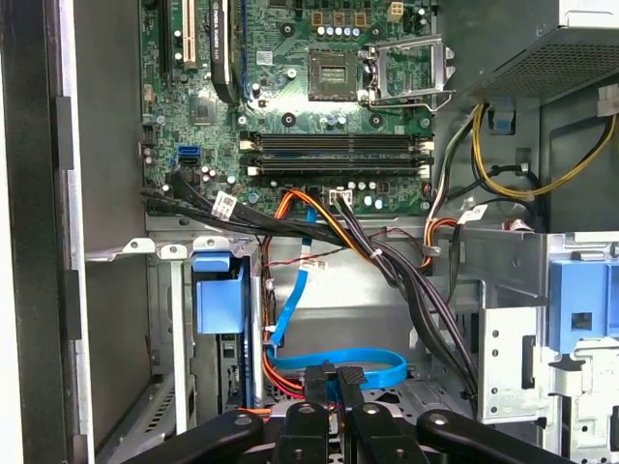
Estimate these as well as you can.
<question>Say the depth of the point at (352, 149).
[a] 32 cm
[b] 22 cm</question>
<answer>[a] 32 cm</answer>
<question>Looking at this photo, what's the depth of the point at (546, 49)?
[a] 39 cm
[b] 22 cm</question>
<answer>[b] 22 cm</answer>
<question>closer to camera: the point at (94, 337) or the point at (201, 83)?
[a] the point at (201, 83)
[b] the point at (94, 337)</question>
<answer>[b] the point at (94, 337)</answer>
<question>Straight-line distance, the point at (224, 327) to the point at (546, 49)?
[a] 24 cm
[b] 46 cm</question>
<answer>[a] 24 cm</answer>
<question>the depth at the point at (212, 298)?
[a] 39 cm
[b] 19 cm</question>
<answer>[b] 19 cm</answer>
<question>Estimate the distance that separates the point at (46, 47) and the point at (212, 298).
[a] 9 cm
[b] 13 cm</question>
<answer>[b] 13 cm</answer>
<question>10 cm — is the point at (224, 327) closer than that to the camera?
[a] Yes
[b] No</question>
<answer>[b] No</answer>
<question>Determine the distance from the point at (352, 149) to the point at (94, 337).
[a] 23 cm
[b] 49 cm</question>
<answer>[a] 23 cm</answer>
